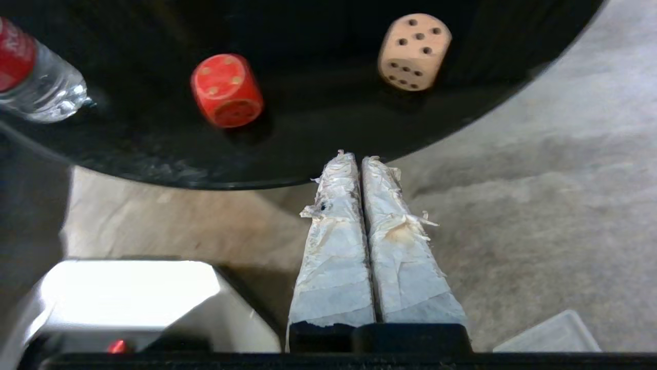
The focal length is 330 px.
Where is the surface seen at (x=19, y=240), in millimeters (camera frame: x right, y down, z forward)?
(-742, 128, 787)

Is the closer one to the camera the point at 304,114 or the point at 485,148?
the point at 304,114

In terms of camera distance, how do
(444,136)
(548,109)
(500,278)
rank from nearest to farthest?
1. (444,136)
2. (500,278)
3. (548,109)

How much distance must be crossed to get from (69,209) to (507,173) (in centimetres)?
102.8

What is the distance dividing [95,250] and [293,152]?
2.283 feet

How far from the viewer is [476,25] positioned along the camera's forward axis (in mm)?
340

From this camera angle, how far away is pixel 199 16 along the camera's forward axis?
370mm

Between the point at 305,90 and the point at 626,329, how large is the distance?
2.484 ft

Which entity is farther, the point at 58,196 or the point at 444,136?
the point at 58,196

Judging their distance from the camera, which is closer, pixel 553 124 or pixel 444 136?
pixel 444 136

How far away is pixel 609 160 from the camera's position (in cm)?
71.0

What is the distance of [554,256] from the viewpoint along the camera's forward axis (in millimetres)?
668

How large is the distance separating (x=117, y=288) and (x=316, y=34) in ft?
1.516

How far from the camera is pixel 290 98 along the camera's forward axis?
0.332 m

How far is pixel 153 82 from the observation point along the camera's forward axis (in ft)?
1.147

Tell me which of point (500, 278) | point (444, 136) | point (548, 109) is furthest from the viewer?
point (548, 109)

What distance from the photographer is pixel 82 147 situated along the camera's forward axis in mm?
333

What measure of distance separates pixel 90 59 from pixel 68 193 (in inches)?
23.72

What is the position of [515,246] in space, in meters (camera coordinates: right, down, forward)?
(0.385, 0.125, 0.679)

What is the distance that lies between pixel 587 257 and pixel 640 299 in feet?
0.374

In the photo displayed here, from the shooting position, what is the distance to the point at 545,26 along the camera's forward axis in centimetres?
33.4

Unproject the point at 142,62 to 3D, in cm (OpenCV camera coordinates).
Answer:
(-20.3, -13.5, 35.8)

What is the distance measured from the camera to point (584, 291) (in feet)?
2.123
